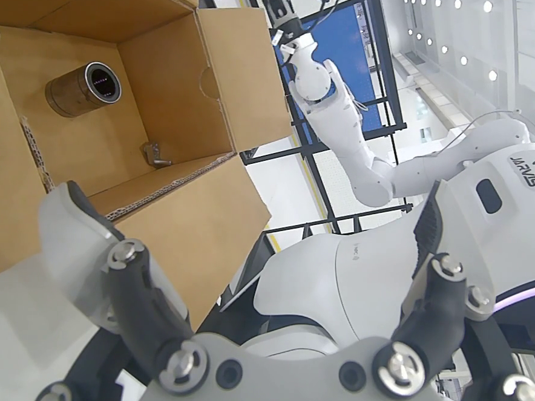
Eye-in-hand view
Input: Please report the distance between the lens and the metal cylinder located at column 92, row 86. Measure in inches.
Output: 12.8 in.
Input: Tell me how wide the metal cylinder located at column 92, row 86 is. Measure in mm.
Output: It measures about 48 mm.
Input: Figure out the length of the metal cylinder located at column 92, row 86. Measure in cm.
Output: It's 8.6 cm long.
